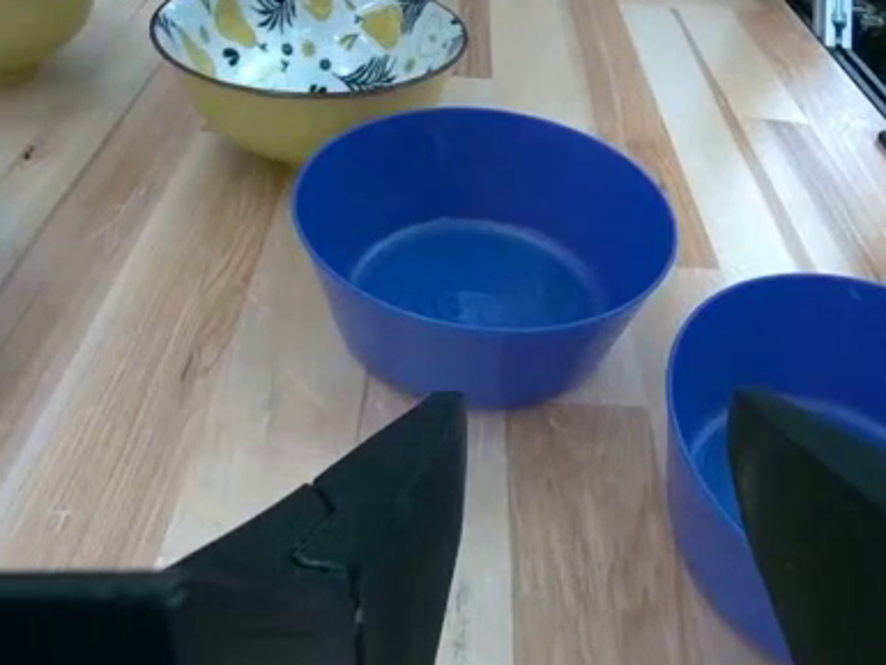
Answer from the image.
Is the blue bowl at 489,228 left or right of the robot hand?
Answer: left
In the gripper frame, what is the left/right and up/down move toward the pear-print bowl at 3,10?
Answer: left by 22.7 cm and up by 6.3 cm
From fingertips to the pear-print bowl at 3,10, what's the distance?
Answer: 32.5 cm
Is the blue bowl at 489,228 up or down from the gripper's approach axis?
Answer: down
